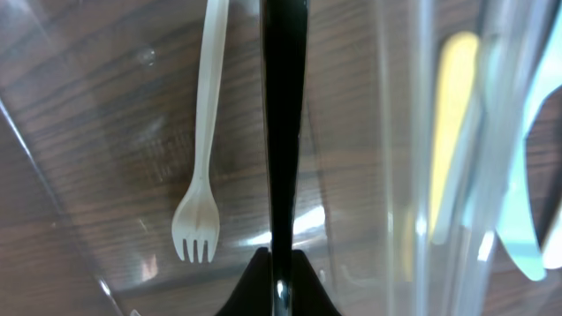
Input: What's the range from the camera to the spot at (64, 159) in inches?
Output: 6.5 in
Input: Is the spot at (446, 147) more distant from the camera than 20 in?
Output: no
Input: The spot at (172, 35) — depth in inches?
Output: 5.7 in
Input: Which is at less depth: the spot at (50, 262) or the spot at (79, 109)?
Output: the spot at (79, 109)
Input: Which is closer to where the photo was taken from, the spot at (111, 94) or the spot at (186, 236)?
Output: the spot at (111, 94)
